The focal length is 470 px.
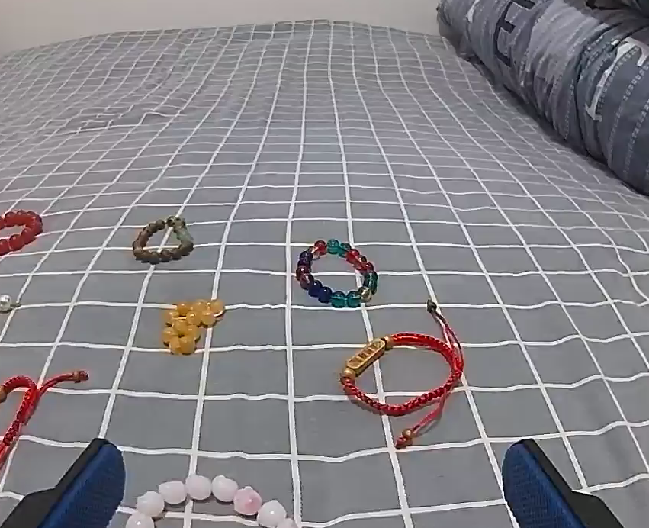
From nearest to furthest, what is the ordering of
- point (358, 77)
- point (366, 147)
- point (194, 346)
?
point (194, 346) → point (366, 147) → point (358, 77)

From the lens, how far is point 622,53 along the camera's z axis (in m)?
0.514

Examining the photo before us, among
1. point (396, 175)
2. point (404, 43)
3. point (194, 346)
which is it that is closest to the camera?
point (194, 346)

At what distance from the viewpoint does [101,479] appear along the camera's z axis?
9.0 cm

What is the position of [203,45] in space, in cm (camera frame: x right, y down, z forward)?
(-28.8, -53.7, 103.2)

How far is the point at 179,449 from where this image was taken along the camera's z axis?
0.209 metres

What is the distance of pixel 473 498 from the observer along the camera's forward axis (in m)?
0.190

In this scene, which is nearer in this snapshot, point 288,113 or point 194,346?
point 194,346

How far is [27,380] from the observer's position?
0.745ft

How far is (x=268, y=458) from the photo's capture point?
210 mm

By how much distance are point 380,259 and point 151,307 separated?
169 millimetres

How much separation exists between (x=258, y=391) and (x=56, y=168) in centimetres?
44.5

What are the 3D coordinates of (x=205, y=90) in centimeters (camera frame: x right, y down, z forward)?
(-21.7, -32.5, 81.4)

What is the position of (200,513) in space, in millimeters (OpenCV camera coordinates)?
(-54, 107, 178)

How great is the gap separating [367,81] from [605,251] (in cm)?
63.4

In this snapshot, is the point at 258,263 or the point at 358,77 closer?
the point at 258,263

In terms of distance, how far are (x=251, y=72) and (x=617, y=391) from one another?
86.9 cm

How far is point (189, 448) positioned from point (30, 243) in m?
0.278

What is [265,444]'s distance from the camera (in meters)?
0.217

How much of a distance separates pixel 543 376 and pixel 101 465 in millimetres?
252

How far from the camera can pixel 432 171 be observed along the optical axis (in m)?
0.521

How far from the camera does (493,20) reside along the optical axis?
33.05 inches

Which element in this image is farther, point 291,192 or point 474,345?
point 291,192
